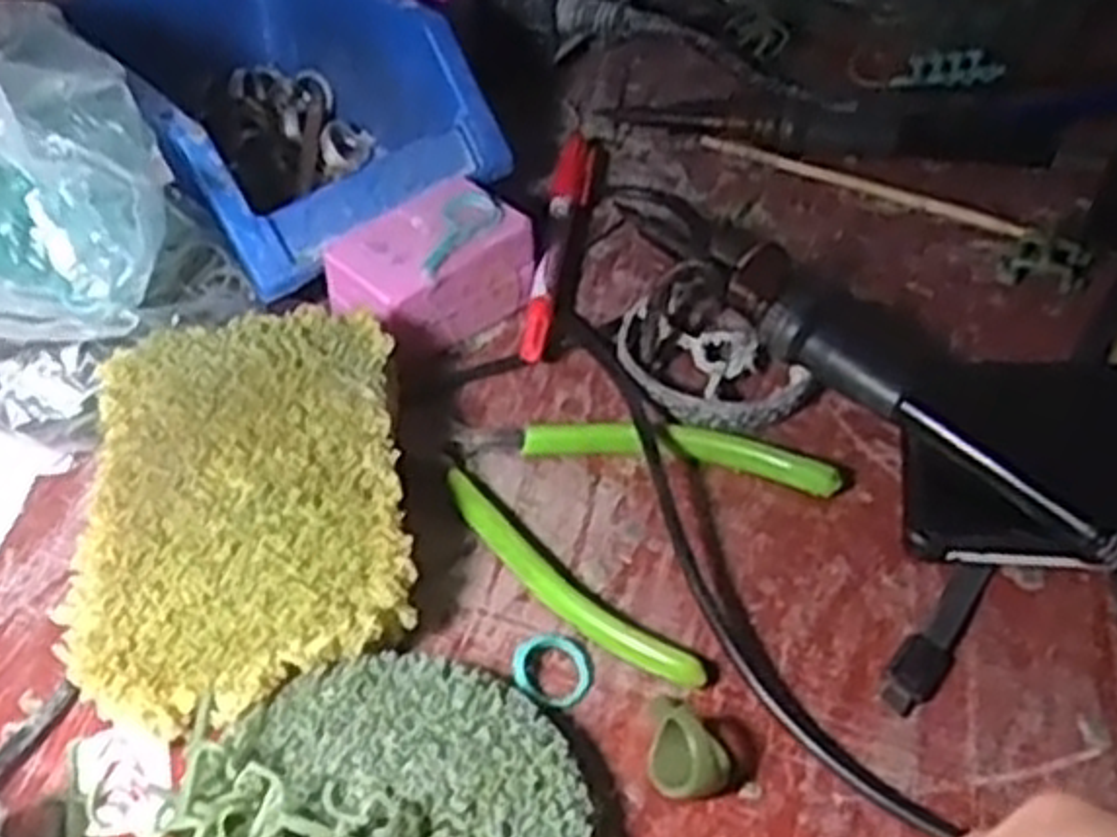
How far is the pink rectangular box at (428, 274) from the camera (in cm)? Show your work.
Edges: (336, 311), (523, 213)
Physical size ≈ 8.0 cm
Size in pixels = √((523 - 336)² + (311 - 213)²) = 211 px
Focal length ≈ 1240 px
Distance from the camera = focal length × physical size / size in pixels = 1240 × 8.0 / 211 = 47.0 cm
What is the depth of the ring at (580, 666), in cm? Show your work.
Edges: (511, 669), (593, 669)
Physical size ≈ 2.4 cm
Size in pixels = 593 - 511 = 82 px
Distance from the camera = focal length × physical size / size in pixels = 1240 × 2.4 / 82 = 36.3 cm
